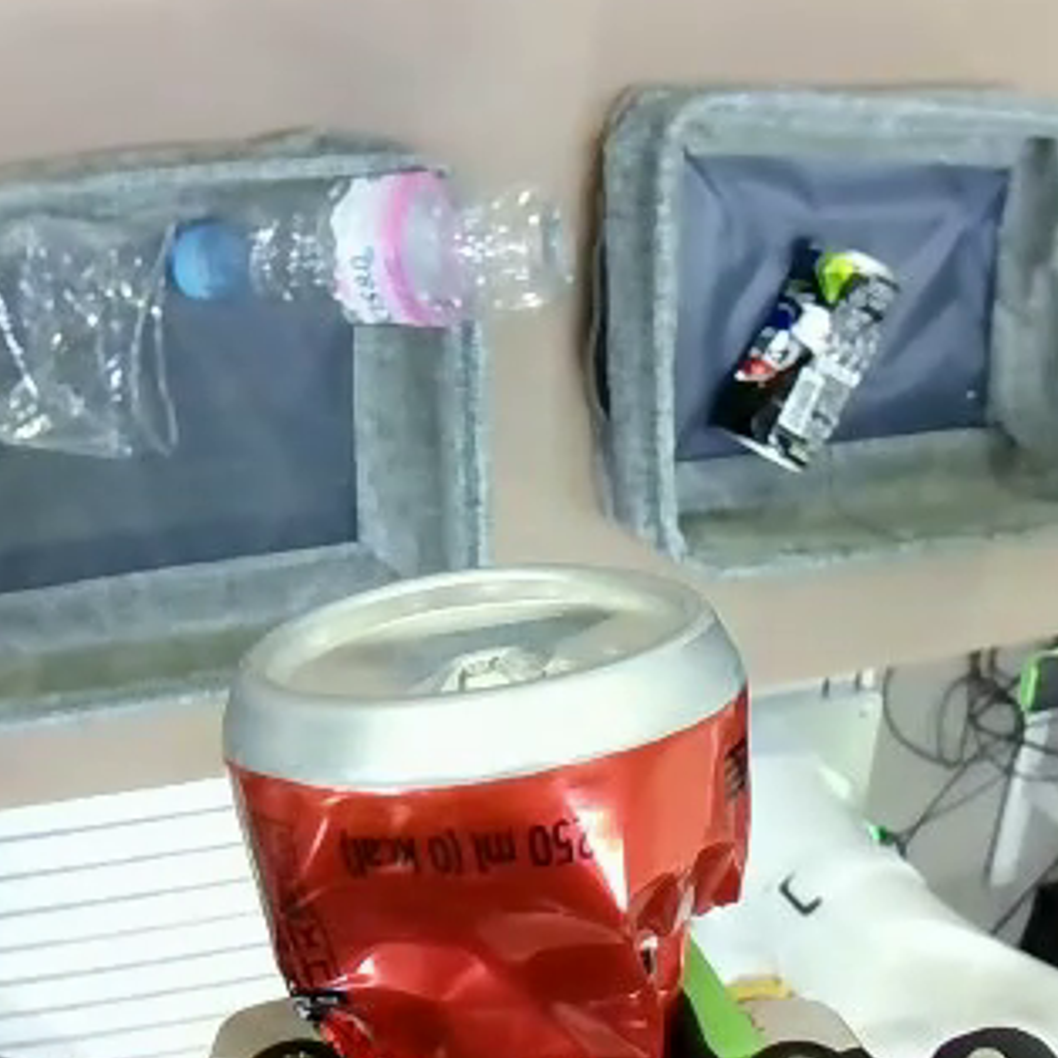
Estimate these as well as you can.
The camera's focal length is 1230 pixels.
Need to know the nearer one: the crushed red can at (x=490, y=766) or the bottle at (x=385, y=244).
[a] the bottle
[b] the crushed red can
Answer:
b
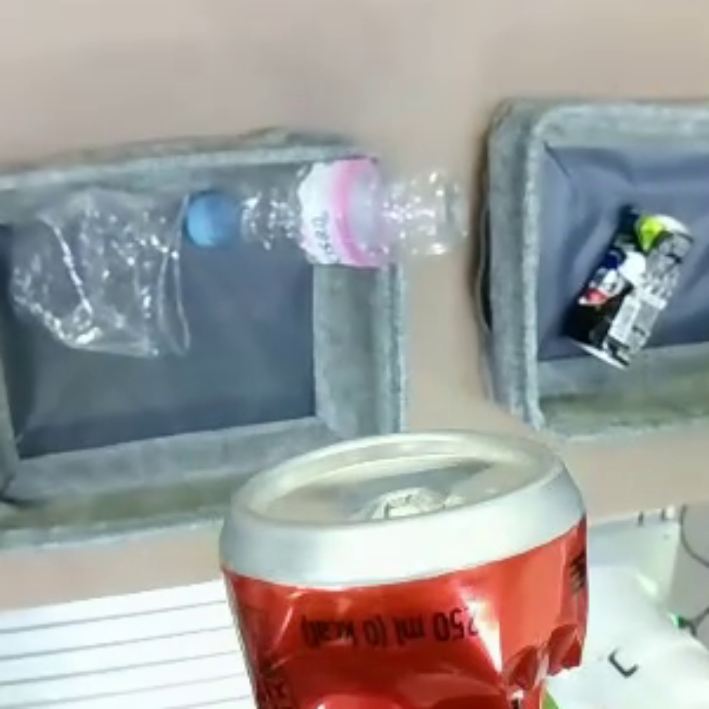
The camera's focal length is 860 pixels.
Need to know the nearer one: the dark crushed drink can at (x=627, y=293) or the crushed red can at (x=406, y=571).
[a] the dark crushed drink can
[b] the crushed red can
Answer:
b
